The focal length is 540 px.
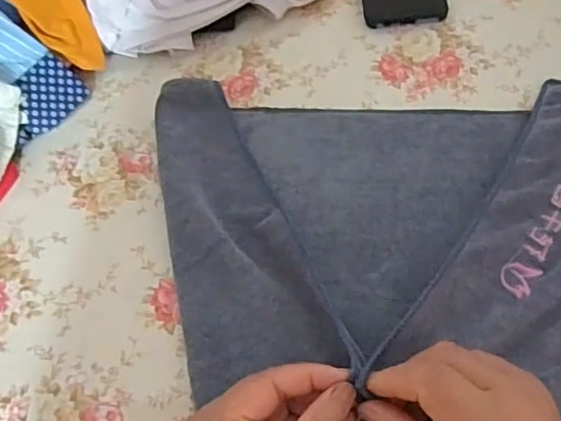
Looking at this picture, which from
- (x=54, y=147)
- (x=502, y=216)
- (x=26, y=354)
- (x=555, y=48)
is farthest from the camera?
(x=54, y=147)

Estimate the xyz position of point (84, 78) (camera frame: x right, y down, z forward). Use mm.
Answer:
(-173, -119, 540)

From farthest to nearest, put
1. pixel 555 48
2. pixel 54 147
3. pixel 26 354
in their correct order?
pixel 54 147
pixel 555 48
pixel 26 354

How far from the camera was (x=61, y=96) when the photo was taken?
1.736 ft

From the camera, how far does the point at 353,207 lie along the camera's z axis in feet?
1.367

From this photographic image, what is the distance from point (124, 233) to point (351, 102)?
0.215 m

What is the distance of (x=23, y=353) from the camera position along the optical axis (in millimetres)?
412

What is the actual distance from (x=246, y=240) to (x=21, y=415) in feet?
0.617

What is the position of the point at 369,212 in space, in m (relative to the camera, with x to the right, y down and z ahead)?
(0.070, 0.002, 0.412)

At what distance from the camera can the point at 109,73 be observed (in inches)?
21.55

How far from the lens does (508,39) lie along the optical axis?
18.82 inches

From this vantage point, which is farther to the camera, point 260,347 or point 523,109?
point 523,109

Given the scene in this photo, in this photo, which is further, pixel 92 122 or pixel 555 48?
pixel 92 122

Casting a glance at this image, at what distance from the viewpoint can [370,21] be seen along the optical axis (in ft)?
1.692

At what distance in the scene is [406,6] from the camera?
1.692 ft

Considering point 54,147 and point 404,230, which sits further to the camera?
point 54,147

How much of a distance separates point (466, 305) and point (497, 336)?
2.8 centimetres

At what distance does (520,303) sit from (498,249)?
41 mm

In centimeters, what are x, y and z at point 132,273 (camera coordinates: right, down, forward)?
(-10.7, 4.8, 43.0)

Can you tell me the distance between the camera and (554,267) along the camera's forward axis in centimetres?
34.8

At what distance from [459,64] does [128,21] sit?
304 mm

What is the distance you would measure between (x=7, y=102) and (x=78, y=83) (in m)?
0.061

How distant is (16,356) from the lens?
412 millimetres
